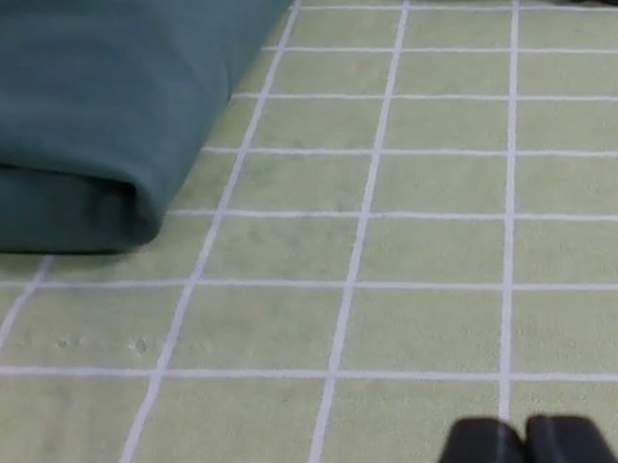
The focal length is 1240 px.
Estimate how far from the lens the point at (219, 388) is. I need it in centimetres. 34.5 centimetres.
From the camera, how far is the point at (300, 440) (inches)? 12.9 inches.
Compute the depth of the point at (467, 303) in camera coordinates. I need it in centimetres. 36.5 centimetres.
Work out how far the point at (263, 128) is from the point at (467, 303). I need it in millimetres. 126 millimetres.
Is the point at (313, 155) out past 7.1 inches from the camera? Yes.
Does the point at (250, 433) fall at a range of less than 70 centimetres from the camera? Yes.
